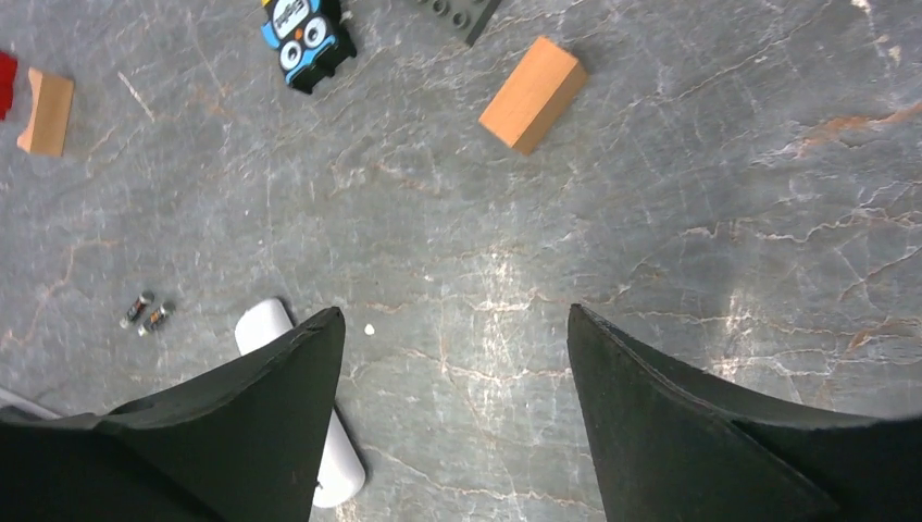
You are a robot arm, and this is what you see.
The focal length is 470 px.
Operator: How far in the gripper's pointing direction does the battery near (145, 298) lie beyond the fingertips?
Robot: 14.5 cm.
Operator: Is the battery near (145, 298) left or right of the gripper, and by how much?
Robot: 26.4 cm left.
